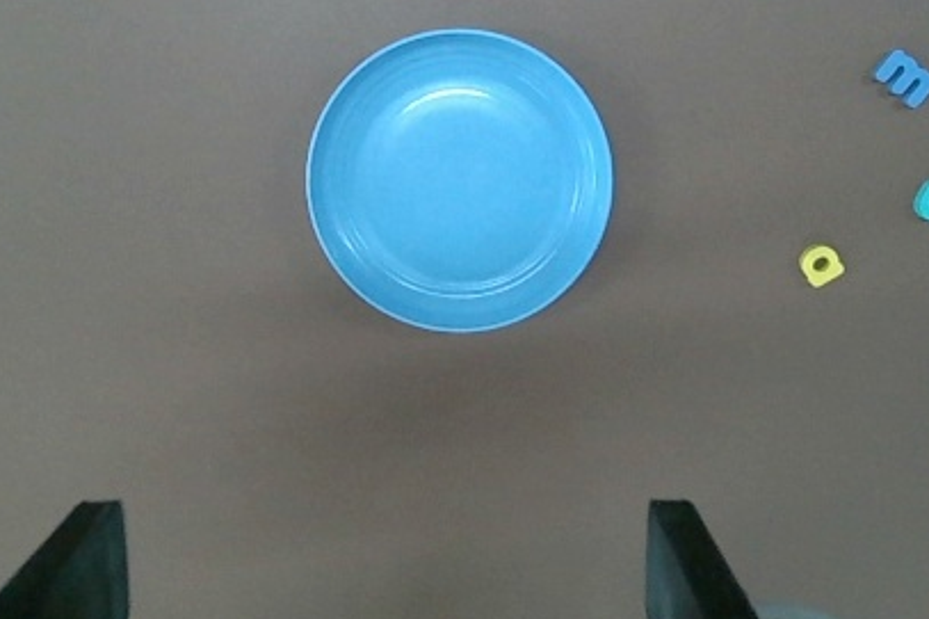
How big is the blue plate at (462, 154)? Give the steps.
Physical size ~ 19.6 cm
Opposite edges: (307, 180), (610, 180)
Size in pixels = 610 - 307 = 303 px
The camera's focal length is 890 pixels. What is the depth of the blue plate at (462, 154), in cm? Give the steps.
Depth = focal length * physical size / size in pixels = 890 * 19.6 / 303 = 57.6 cm
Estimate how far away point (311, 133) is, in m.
0.593
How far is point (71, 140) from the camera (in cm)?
59.6
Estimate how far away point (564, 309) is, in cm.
60.6
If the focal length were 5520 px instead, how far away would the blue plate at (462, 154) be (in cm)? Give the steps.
Depth = focal length * physical size / size in pixels = 5520 * 19.6 / 303 = 357.1 cm
